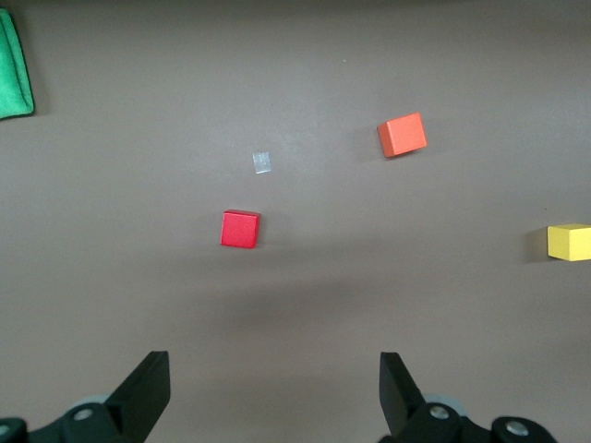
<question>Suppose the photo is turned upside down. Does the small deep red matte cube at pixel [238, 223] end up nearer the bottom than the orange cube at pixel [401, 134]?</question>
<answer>No</answer>
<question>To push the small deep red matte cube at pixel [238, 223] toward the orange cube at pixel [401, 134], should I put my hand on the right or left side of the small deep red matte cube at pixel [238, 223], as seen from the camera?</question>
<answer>Left</answer>
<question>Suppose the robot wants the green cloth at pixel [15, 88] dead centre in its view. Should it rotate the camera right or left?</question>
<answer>Left</answer>
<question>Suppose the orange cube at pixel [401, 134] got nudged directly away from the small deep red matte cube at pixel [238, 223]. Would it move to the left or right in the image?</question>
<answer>Right</answer>
